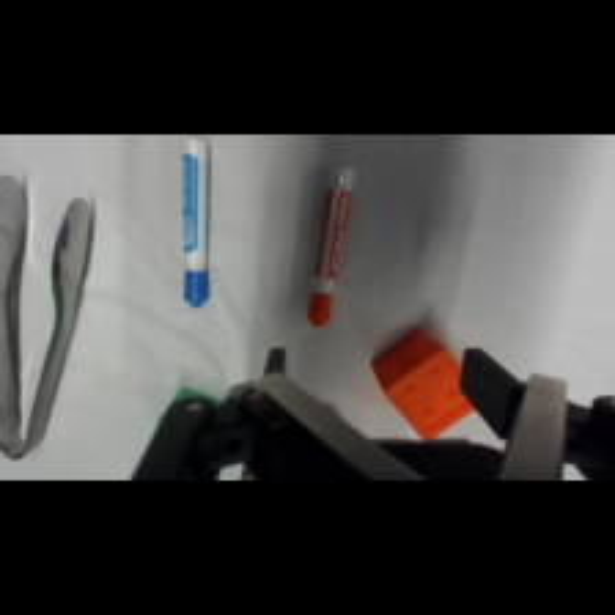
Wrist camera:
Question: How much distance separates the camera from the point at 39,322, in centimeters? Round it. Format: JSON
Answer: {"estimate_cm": 28}

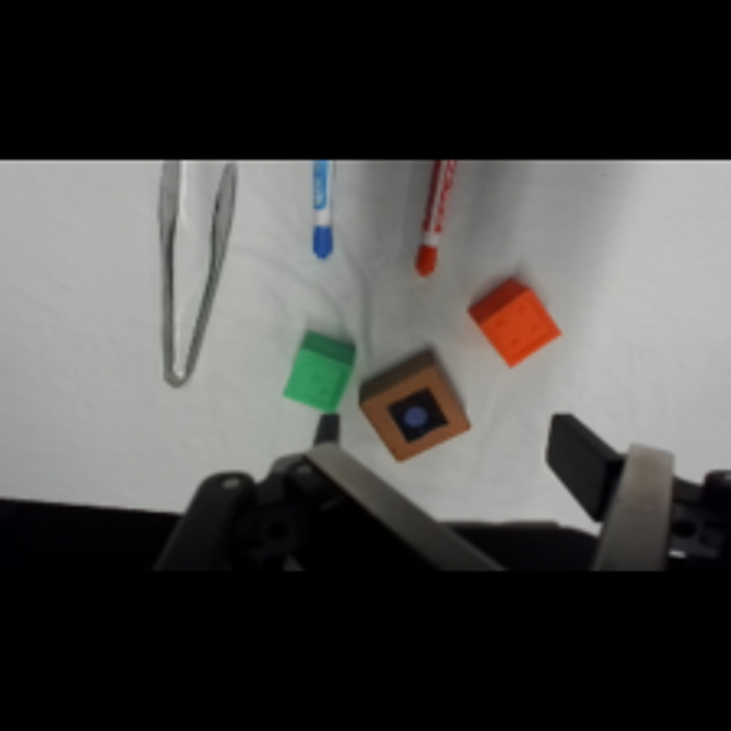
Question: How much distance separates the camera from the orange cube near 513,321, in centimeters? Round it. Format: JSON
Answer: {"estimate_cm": 37}

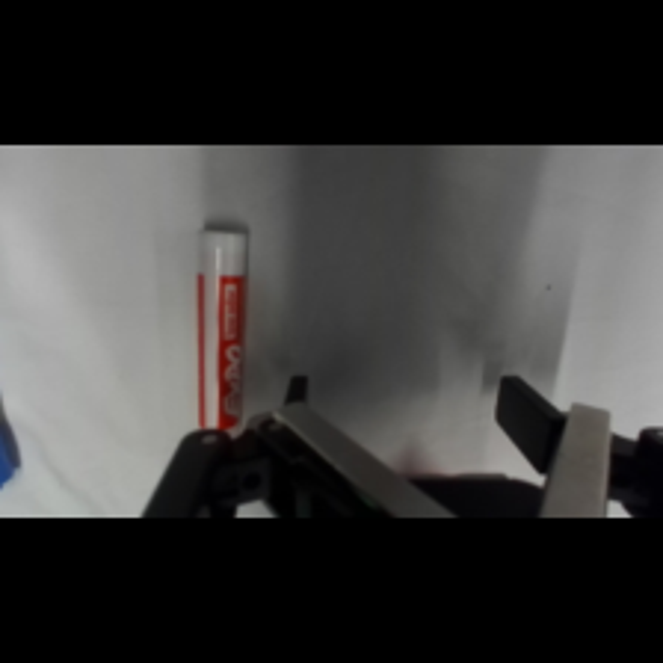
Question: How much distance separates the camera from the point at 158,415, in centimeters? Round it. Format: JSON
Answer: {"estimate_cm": 16}

